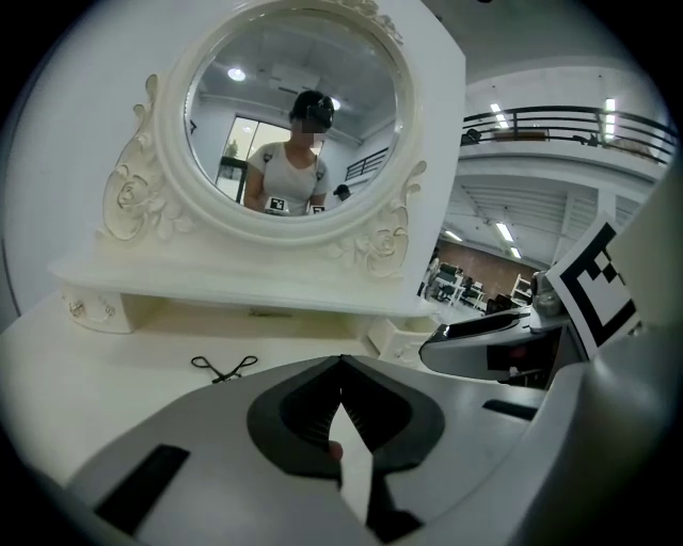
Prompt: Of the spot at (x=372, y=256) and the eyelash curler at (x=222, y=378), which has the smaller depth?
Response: the eyelash curler at (x=222, y=378)

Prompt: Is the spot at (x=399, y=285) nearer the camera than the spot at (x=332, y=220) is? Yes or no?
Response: no

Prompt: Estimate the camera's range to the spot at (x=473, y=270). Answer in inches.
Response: 154.3 inches

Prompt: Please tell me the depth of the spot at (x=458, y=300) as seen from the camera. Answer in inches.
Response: 167.8 inches

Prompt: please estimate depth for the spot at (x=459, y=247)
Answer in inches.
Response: 163.6 inches

